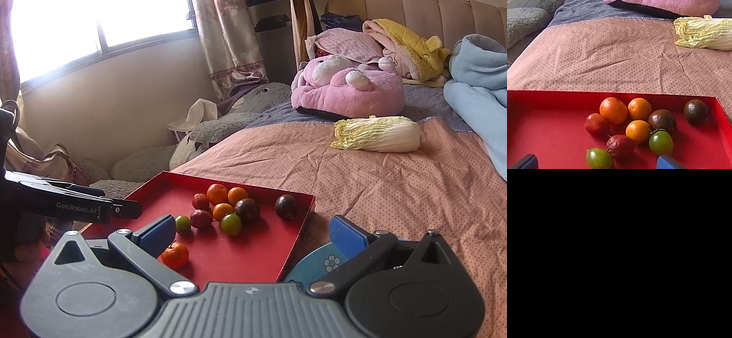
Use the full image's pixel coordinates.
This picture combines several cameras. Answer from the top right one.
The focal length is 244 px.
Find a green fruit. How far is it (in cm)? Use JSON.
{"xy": [599, 161], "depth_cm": 27.0}
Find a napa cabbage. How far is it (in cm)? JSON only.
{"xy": [715, 37], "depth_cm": 49.7}
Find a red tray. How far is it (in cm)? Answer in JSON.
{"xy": [535, 133], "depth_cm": 32.8}
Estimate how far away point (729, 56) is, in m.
0.485
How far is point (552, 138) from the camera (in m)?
0.323
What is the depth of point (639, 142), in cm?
31.0
